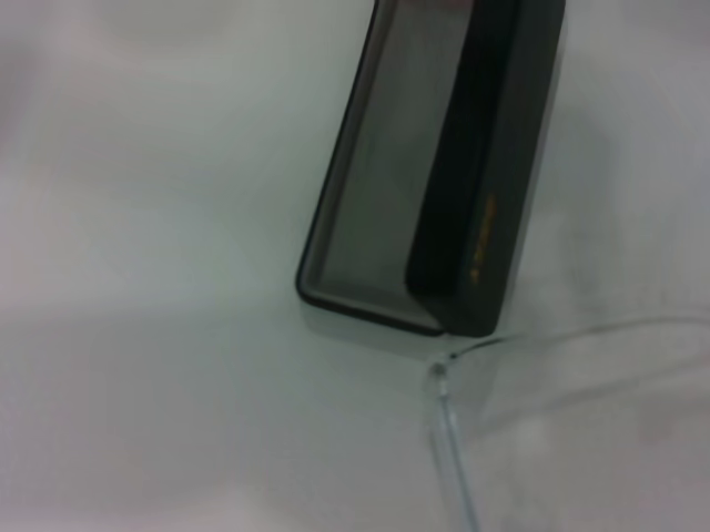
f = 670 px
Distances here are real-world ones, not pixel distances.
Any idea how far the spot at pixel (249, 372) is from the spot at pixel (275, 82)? Roughly 133 mm in a straight line.
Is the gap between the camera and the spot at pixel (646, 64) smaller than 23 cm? No
